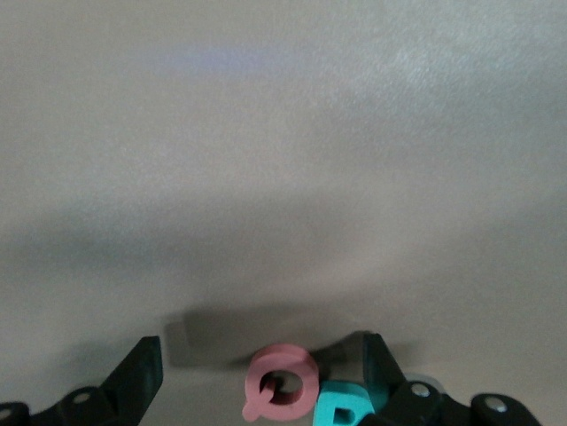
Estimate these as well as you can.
- the point at (39, 251) camera distance (centimetres): 15.1
- the point at (275, 370) range from camera (centimetres): 15.5
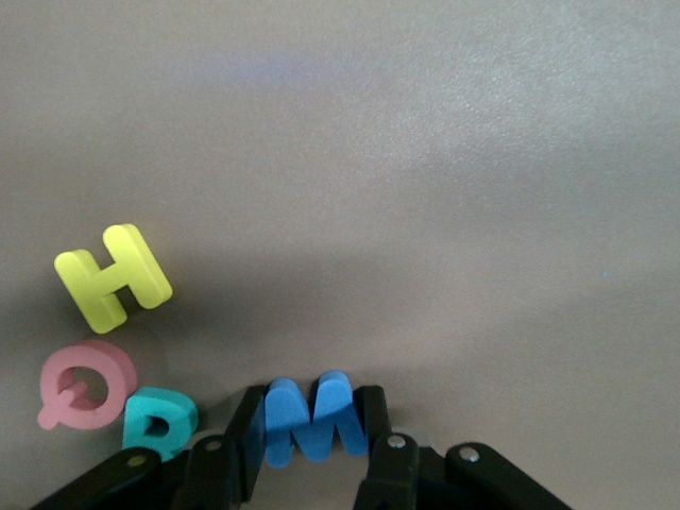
- the point at (273, 375) camera distance (centimetres): 15.7
- the point at (462, 77) range from camera (centimetres): 14.0
